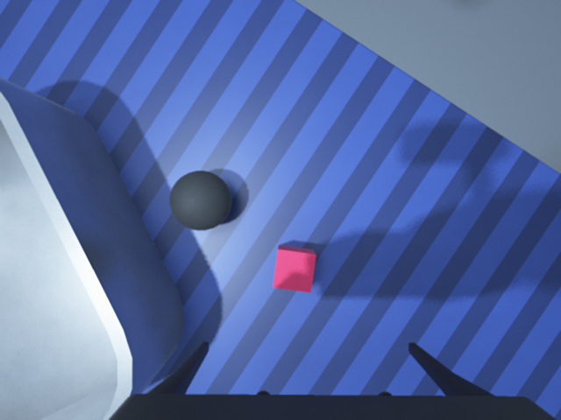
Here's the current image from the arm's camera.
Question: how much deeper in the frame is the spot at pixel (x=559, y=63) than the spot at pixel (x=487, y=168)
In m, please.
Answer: 0.70

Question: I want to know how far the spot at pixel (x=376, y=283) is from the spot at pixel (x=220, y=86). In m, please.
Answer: 0.20

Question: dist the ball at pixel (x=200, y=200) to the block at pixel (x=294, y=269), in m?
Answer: 0.08

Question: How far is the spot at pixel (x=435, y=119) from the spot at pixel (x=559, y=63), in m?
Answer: 1.08

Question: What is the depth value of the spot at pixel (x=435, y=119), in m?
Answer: 0.24

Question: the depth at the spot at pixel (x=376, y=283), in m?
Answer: 0.24

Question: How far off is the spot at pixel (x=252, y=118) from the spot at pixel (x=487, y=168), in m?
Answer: 0.19

